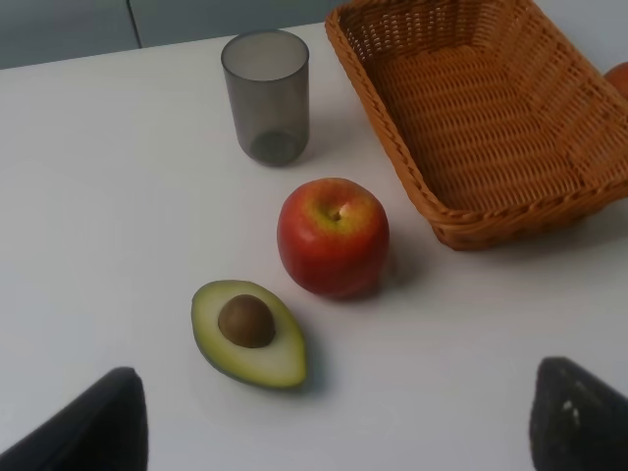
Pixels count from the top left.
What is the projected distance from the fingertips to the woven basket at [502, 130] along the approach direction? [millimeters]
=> ~411 millimeters
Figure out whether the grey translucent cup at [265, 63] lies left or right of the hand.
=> Left
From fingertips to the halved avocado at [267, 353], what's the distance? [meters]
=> ~0.243 meters
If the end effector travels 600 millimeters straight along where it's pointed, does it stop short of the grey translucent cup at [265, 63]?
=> No
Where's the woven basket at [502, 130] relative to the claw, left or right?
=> Right
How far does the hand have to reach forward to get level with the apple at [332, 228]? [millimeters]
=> ~250 millimeters
